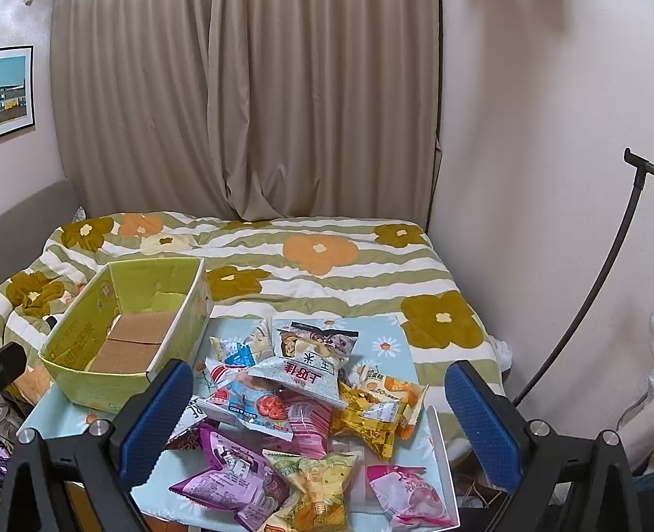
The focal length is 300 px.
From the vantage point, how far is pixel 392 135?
1452mm

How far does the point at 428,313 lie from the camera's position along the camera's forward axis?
2.898ft

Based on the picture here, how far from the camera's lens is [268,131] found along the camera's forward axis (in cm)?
133.2

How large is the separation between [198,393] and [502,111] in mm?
1184

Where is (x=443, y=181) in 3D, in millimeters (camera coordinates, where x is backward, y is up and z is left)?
(-1454, 445, -612)

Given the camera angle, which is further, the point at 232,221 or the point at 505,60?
the point at 232,221

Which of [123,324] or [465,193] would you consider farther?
[465,193]

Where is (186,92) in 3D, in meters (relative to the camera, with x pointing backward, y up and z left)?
(-1.142, 0.834, 0.656)

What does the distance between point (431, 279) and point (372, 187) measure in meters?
0.77

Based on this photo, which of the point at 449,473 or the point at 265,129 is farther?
the point at 265,129

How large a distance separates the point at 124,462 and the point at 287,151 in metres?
1.49

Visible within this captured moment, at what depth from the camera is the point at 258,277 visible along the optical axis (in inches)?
40.63

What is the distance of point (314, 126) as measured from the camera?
138.3cm

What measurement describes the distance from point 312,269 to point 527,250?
2.481 feet

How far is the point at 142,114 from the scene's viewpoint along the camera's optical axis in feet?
3.84

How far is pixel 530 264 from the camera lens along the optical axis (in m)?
0.79

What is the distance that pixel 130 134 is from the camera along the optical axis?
4.016 feet

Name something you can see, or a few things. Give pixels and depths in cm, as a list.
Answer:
- purple packet [227, 479]: 24.2 cm
- flowered striped cover [316, 257]: 114.7 cm
